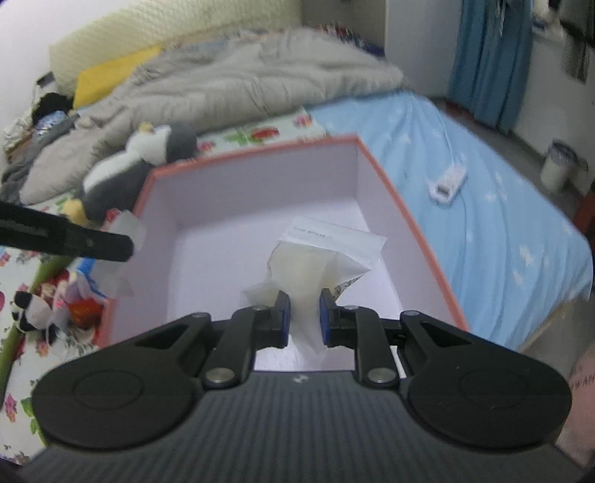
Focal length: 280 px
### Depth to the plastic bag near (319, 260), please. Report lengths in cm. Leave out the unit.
15.1

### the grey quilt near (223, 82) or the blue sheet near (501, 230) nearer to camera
blue sheet

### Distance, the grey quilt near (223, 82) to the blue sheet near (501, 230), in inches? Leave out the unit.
28.1

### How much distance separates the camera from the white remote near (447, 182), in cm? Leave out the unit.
45.6

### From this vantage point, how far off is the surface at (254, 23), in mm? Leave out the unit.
1447

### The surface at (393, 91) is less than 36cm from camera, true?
No.

